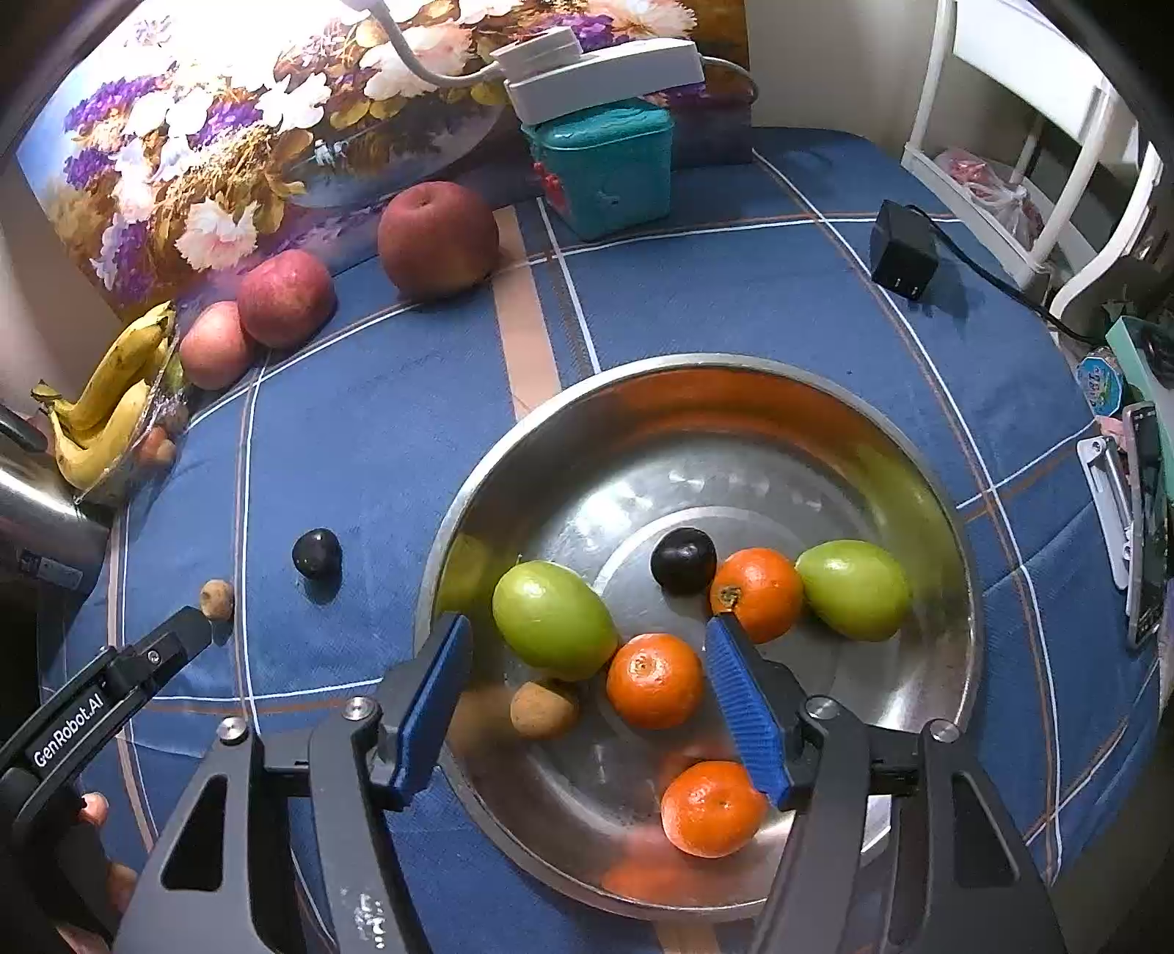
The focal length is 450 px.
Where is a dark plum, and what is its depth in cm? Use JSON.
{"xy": [683, 560], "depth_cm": 17.0}
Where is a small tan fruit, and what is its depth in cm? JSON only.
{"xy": [544, 709], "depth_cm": 16.1}
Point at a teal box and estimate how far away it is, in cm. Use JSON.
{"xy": [606, 173], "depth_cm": 21.7}
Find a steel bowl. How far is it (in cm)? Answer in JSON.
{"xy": [918, 661], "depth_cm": 15.2}
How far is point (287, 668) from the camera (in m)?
0.196
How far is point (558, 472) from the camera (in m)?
0.197
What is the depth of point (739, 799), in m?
0.128
